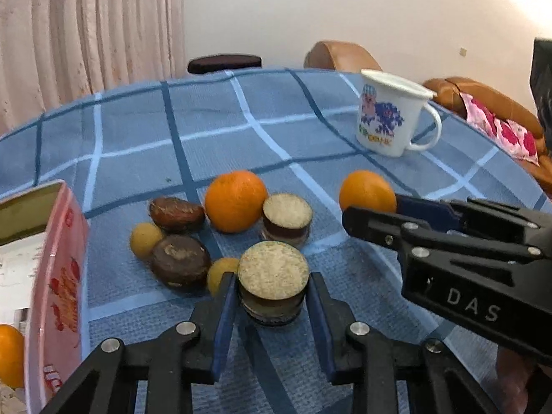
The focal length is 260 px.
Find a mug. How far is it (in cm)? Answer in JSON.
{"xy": [392, 102], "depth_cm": 24.9}
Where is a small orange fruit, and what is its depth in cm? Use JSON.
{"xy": [236, 196], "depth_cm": 16.9}
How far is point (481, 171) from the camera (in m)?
0.249
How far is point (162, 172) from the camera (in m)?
0.239
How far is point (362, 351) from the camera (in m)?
0.068
